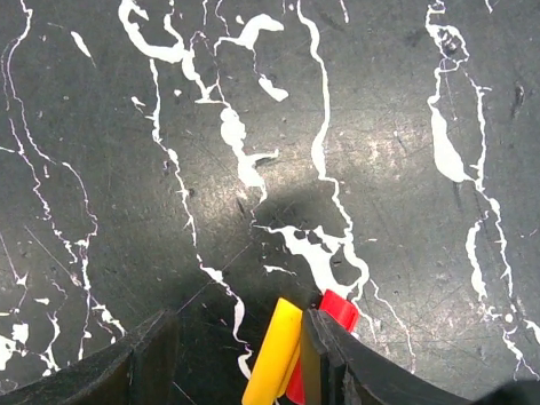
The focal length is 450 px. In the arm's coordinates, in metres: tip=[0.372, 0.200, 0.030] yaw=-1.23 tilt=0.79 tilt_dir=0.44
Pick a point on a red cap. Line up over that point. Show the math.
Red cap: pixel (342, 309)
Where the gripper would land: (243, 309)
Error right in the picture ≈ 0.035 m
Error up in the picture ≈ 0.002 m
Picture right, in the arm's axes = (cos(yaw), sin(yaw)) = (cos(-1.23), sin(-1.23)) = (0.334, -0.942)
Picture up, in the arm's axes = (-sin(yaw), cos(yaw)) = (0.942, 0.334)
Move = error right · picture right + error up · picture up = 0.035 · (0.334, -0.942) + 0.002 · (0.942, 0.334) = (0.014, -0.032) m
Target = tip + move = (0.372, 0.200) + (0.014, -0.032) = (0.386, 0.168) m
Length of the move = √(0.014² + (-0.032)²) = 0.035 m
Lined up before moving (within 0.02 m)? 0.035 ≥ 0.02, so no
